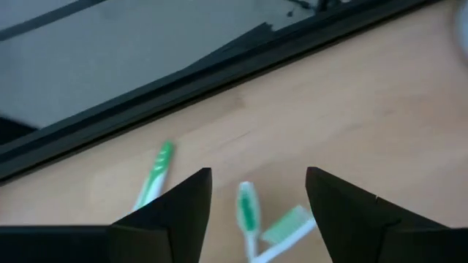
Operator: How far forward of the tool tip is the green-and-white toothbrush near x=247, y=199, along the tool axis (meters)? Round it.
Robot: The green-and-white toothbrush near x=247, y=199 is 0.04 m ahead.
